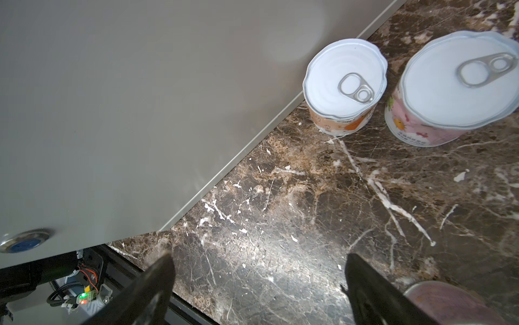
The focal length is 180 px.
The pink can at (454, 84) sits 19.4 cm from the gripper's fingertips.
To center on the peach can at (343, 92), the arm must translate right.
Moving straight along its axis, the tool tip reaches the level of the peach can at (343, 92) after 11.9 cm.
